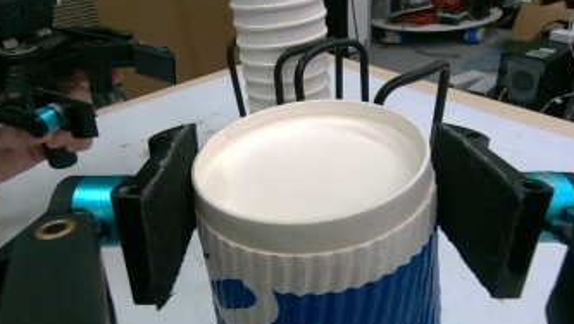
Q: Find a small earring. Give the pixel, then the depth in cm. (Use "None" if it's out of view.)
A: None
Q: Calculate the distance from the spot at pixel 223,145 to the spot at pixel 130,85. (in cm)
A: Approx. 199.4cm.
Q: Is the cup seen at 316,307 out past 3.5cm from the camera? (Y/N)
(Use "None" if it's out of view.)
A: Y.
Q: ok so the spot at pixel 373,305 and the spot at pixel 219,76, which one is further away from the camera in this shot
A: The spot at pixel 219,76.
